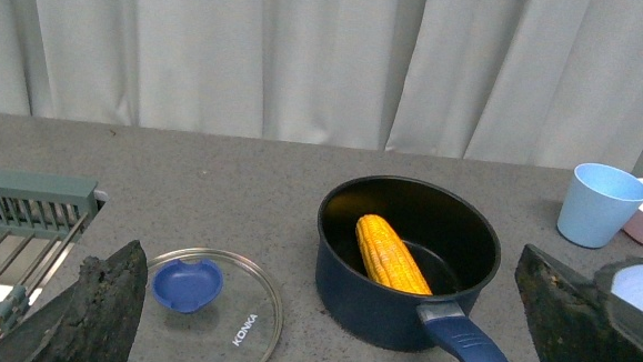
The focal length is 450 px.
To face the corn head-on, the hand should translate 8.7 cm to the right and 21.2 cm down.
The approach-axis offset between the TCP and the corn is 24.0 cm.
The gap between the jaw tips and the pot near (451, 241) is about 41.6 cm.
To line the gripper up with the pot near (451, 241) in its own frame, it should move 16.8 cm to the right and 23.4 cm down.
